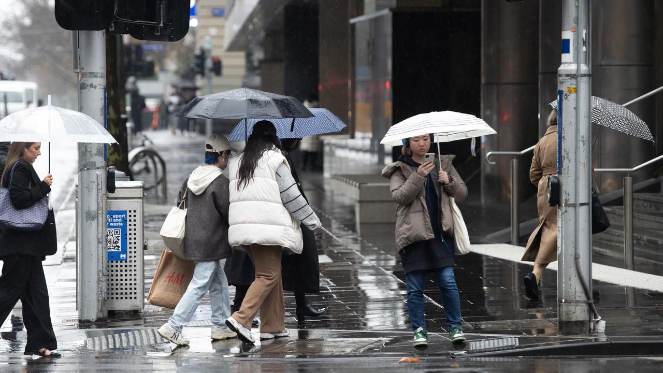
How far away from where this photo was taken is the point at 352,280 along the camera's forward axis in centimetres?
1986

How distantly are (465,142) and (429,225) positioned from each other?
92.2 feet

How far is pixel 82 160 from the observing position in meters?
15.4

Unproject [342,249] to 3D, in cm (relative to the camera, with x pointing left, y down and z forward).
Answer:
(-14, 81, 2459)

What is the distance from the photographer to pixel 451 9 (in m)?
39.8

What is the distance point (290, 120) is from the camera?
1687 cm

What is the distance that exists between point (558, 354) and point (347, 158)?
30008 mm

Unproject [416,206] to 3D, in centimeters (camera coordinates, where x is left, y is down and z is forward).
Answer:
(-60, 15, 1360)

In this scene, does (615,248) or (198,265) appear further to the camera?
(615,248)

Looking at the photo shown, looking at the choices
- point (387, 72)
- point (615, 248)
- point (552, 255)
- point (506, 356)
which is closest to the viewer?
point (506, 356)

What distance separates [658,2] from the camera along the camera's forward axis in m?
28.3

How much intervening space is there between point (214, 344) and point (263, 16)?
162 ft

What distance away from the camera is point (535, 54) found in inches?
1395

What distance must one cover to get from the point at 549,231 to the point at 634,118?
135 cm

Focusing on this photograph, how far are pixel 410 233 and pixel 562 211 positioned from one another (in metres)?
1.27

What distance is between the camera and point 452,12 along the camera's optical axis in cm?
3978

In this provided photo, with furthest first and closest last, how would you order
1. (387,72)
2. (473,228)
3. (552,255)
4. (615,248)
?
(387,72) → (473,228) → (615,248) → (552,255)

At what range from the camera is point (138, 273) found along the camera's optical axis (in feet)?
53.6

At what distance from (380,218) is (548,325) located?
14.0 meters

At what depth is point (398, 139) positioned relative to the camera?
1328 centimetres

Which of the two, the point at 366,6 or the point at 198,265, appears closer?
the point at 198,265

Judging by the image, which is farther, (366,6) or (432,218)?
(366,6)

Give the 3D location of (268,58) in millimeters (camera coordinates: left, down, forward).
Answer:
(2580, -5256, 78437)
